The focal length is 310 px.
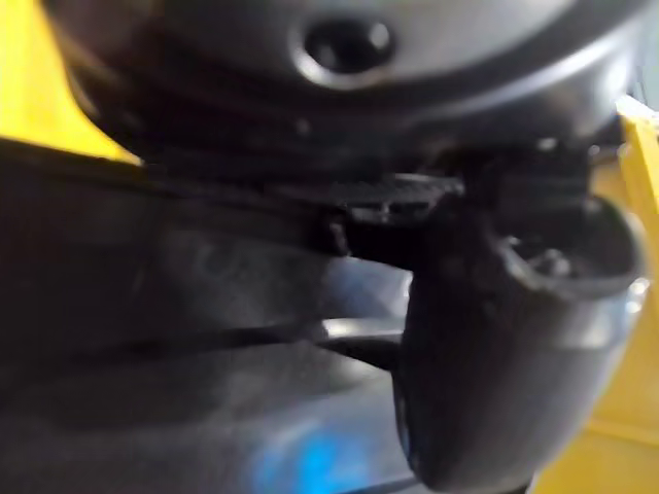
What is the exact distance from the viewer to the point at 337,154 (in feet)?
0.21

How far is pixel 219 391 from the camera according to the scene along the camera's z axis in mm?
104

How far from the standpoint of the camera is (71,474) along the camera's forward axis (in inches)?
3.61

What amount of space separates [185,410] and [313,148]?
0.286 feet

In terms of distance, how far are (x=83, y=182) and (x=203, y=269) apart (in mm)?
38

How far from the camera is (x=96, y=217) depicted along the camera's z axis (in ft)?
0.24

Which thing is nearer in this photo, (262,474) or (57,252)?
(57,252)

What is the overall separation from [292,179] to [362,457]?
99mm

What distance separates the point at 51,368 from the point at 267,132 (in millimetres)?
76

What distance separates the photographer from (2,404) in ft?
0.22

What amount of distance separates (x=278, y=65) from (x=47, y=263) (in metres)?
0.07

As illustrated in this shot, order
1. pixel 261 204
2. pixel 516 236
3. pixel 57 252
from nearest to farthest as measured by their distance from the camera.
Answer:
pixel 516 236 < pixel 57 252 < pixel 261 204

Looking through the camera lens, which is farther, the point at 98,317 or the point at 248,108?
the point at 98,317

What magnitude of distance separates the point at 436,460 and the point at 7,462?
0.321 feet

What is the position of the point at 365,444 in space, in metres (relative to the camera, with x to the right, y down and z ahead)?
(0.008, 0.065, 0.111)

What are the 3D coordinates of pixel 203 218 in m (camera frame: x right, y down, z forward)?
(-0.038, -0.012, 0.085)

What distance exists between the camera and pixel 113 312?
0.265 ft

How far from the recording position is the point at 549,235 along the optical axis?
0.04m

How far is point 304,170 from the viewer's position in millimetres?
67

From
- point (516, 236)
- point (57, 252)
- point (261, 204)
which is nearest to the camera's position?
point (516, 236)

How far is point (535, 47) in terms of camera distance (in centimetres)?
3.9

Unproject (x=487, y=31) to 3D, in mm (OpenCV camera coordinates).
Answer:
(20, -33, 43)
